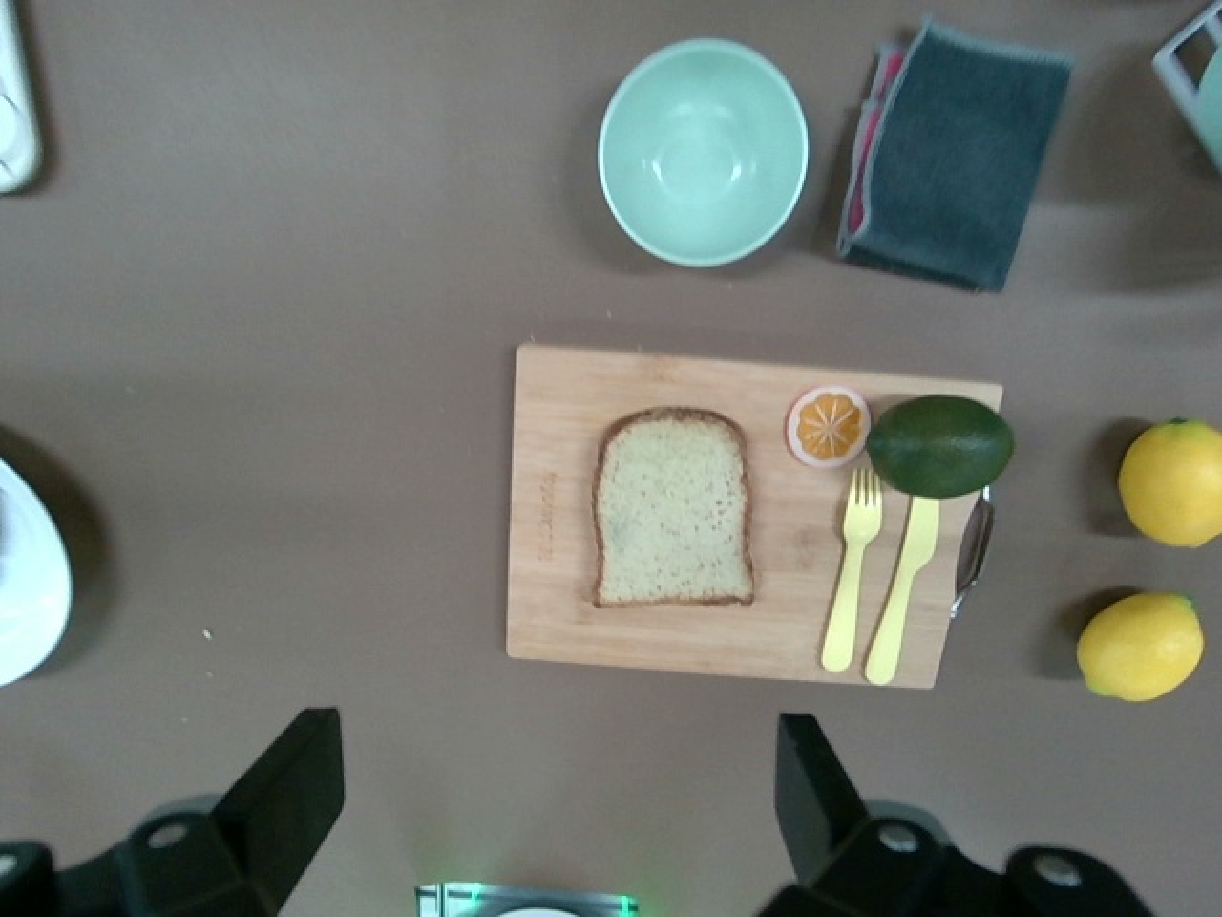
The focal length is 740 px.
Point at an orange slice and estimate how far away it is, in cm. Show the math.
Position in the image: (829, 419)
Opposite edges: (828, 386), (828, 467)
Size in pixels = 467 - 386 = 81 px
True size ~ 5.6 cm
Depth = focal length * true size / size in pixels = 740 * 5.6 / 81 = 51.2 cm
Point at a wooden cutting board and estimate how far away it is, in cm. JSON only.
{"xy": [575, 392], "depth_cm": 50.5}
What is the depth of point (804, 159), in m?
0.43
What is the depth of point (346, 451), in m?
0.54
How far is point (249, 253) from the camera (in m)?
0.50
